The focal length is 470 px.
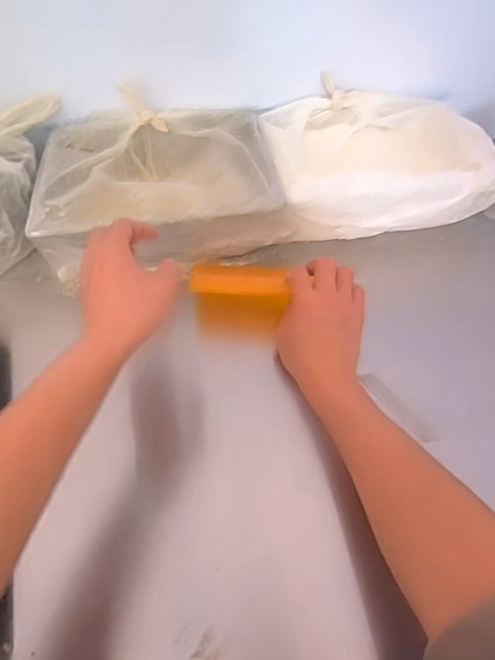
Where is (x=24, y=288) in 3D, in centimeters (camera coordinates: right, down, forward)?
(-31.1, -5.9, 65.2)

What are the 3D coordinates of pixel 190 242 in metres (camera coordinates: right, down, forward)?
(-0.077, -0.118, 0.622)

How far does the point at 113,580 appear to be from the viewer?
57.5 cm

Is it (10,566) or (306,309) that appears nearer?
(10,566)

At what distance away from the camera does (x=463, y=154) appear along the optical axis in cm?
65.0

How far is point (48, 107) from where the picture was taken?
69.4cm

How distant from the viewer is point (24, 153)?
25.06 inches

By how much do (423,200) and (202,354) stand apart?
14.54 inches

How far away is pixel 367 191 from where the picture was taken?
63.3 centimetres

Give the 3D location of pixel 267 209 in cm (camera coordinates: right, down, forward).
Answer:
(2.5, -15.2, 58.4)

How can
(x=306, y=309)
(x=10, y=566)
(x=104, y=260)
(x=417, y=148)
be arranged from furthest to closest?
(x=417, y=148), (x=306, y=309), (x=104, y=260), (x=10, y=566)

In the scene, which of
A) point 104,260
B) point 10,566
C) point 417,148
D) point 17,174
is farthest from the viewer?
point 417,148

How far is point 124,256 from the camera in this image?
1.401ft

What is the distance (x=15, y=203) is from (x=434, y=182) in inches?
21.90

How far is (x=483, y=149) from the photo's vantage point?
25.59 inches

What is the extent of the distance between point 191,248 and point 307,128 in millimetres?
315

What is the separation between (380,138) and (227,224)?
304mm

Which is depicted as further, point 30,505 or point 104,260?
point 104,260

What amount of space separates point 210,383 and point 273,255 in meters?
0.205

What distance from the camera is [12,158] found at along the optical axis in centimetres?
62.7

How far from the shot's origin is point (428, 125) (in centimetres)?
71.9

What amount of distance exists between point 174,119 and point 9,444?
583 millimetres

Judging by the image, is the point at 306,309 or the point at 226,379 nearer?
the point at 306,309
